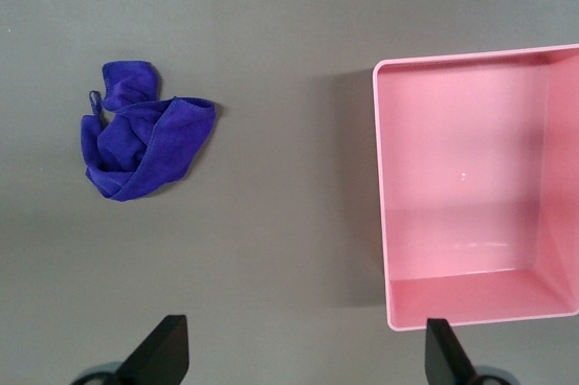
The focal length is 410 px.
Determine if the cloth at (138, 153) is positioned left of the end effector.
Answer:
Yes.
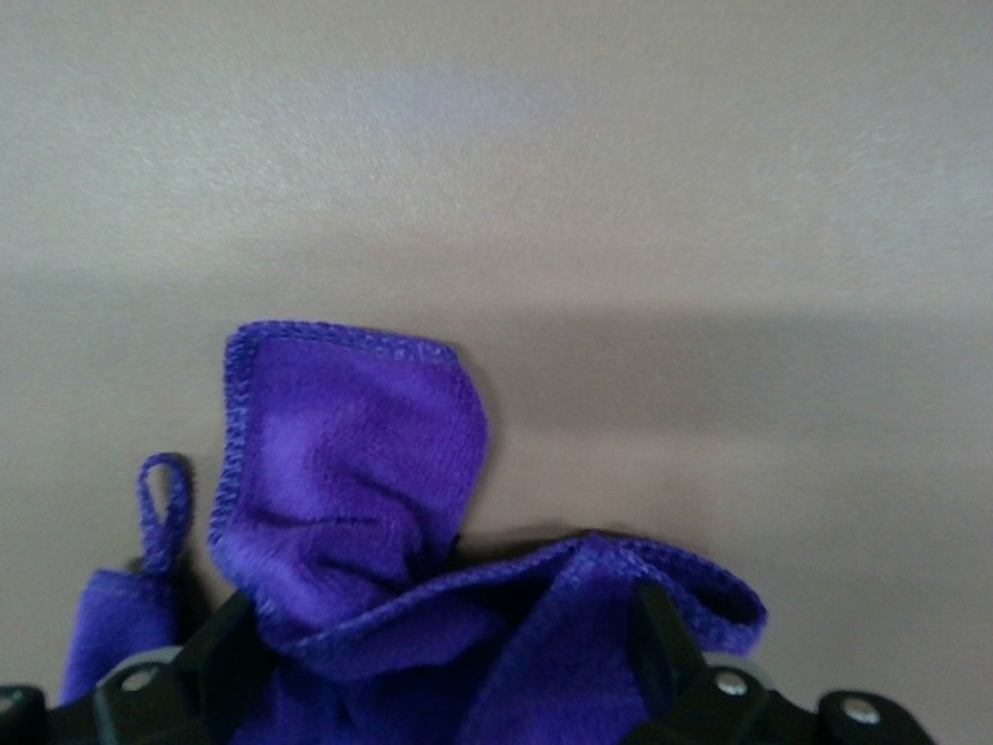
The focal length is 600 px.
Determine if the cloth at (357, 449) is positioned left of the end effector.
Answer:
Yes.
